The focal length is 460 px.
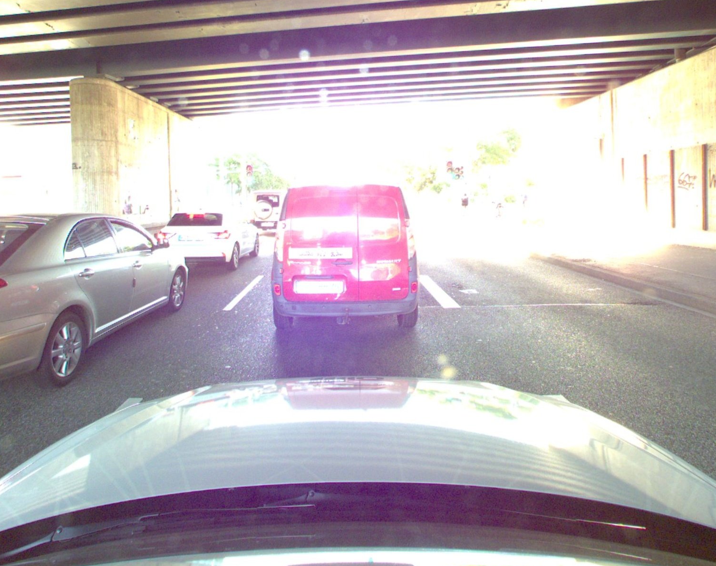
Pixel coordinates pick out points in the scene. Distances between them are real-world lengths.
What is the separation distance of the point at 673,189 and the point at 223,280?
37.2 ft

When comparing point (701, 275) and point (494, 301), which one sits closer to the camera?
point (494, 301)

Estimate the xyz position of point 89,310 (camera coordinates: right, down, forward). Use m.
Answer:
(-2.54, 0.24, 4.35)

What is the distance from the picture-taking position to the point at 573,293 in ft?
25.2

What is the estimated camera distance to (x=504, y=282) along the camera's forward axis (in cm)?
863

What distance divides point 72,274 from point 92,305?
40cm

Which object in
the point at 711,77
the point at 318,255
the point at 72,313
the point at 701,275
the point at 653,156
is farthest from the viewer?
the point at 653,156

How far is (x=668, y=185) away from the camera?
12188 mm

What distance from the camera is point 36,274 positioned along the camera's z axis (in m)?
3.56

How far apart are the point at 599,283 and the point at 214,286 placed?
6840mm

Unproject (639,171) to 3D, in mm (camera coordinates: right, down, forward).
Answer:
(8044, -3210, 13220)

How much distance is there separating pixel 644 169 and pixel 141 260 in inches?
527

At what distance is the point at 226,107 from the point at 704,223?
16093mm

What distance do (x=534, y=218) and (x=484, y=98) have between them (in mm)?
6300

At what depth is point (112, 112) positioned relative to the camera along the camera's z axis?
39.0 ft

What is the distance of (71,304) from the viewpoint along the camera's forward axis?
4018 mm

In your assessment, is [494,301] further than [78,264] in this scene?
Yes

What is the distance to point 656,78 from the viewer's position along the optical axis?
12045 mm

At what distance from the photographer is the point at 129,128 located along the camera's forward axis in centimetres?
1285

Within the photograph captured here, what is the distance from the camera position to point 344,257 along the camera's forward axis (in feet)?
17.2

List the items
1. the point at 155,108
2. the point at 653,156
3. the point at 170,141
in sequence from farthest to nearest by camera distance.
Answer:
the point at 170,141, the point at 155,108, the point at 653,156

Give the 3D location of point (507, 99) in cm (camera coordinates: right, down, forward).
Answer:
(584, -714, 1742)

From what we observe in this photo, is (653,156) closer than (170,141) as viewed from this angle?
Yes
